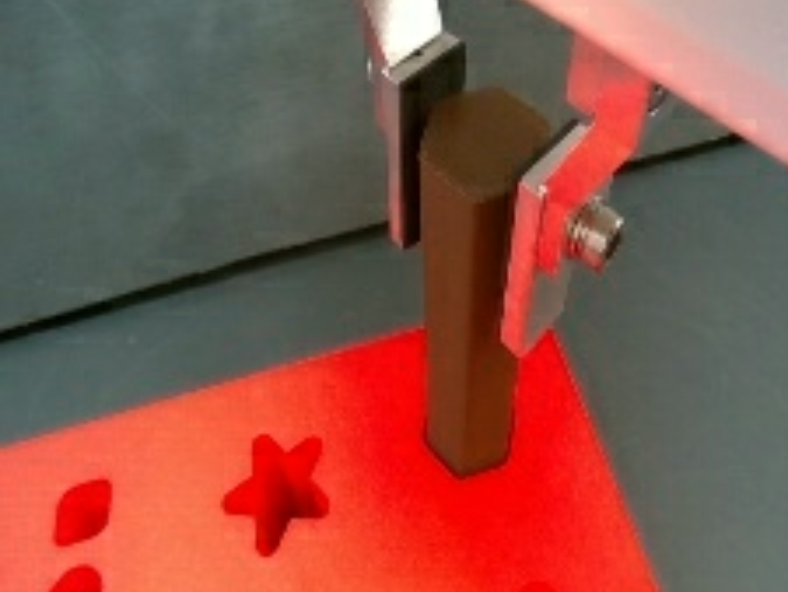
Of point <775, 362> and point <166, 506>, point <166, 506> is higher.
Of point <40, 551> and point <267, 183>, point <40, 551> is higher.
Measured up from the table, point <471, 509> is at 4.9cm.
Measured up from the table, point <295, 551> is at 4.9cm.
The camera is 21.7cm above the table.
